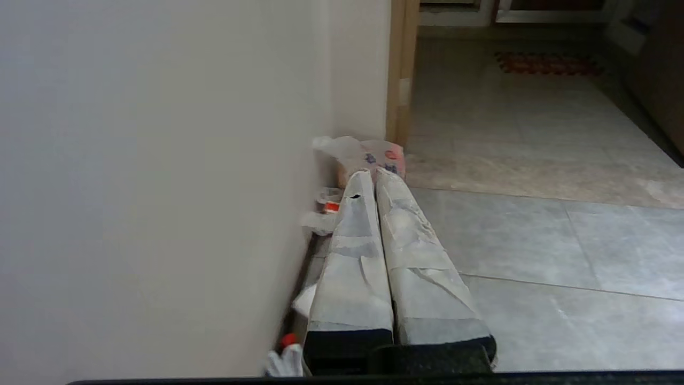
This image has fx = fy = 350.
### So how far away from us is point (185, 273) in this picture? A rough figure will do.
357 mm

### does point (200, 170) sit further than 600 mm away from the lens
Return a boolean.
false

### Roughly how far is point (200, 170) from point (127, 93) in the actual scene? A rough figure will do.
135 mm

### Depth reading at point (136, 284)? A rough figure will do.
280 mm

### I want to know how far point (136, 284) is from point (185, 273). A rough figure will do.
77 mm

### Estimate the distance that separates point (665, 225) and point (635, 159). A rough figure will do.
388 mm

### Which is nearer to us in this shot, point (501, 238) or point (127, 93)?
point (127, 93)

